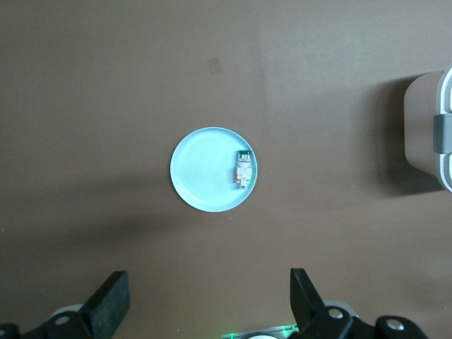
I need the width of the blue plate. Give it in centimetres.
18.5cm wide.

